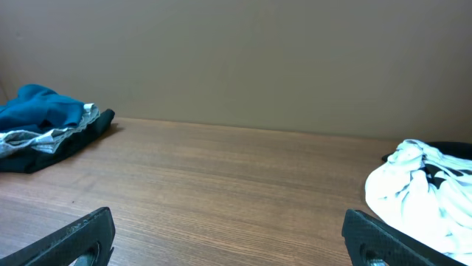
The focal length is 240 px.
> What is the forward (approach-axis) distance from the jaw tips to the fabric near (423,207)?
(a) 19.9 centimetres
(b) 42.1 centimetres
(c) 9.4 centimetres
(a) 19.9 centimetres
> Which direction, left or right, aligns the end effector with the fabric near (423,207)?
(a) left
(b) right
(b) right
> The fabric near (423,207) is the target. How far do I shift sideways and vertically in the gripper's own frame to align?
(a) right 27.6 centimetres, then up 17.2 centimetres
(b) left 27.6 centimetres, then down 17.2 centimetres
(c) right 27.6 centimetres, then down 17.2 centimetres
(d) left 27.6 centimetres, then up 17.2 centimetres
(c) right 27.6 centimetres, then down 17.2 centimetres
